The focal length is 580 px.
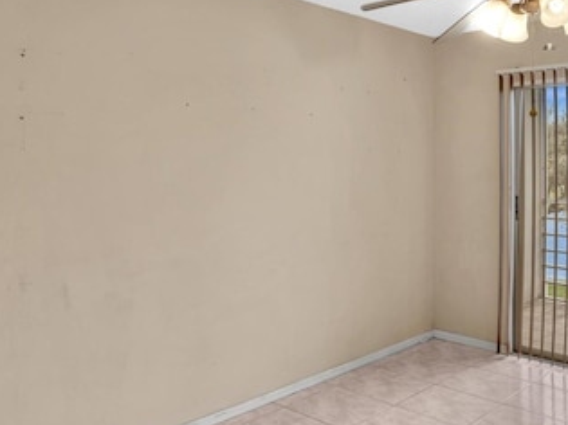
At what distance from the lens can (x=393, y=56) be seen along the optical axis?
423cm

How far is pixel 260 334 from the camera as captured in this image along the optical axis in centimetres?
349

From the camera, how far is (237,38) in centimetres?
325

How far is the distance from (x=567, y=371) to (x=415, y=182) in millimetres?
1708

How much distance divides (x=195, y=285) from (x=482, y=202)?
2.38 meters

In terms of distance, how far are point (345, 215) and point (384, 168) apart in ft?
1.78

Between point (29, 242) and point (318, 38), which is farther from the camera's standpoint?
point (318, 38)

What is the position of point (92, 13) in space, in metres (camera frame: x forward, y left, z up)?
(2.67, 0.87, 0.92)

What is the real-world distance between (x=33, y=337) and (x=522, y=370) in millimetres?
3108

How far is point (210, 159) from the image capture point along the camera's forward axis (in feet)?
10.3

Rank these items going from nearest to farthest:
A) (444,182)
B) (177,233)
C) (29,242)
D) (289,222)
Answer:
(29,242), (177,233), (289,222), (444,182)

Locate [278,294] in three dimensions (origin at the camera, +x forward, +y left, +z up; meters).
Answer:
(3.58, 0.02, -0.50)

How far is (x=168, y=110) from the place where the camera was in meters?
2.96

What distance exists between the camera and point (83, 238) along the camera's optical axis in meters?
2.70

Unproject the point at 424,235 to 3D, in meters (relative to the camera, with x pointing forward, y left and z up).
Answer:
(4.60, -1.14, -0.18)

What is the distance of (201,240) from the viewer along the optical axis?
10.3 feet

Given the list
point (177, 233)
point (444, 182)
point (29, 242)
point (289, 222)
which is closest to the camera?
point (29, 242)

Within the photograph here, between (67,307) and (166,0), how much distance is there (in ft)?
5.13

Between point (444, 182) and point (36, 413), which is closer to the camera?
point (36, 413)

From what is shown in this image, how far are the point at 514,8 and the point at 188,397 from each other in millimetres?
2476

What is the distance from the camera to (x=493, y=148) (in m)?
4.25

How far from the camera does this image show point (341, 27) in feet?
12.7

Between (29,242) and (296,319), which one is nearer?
(29,242)
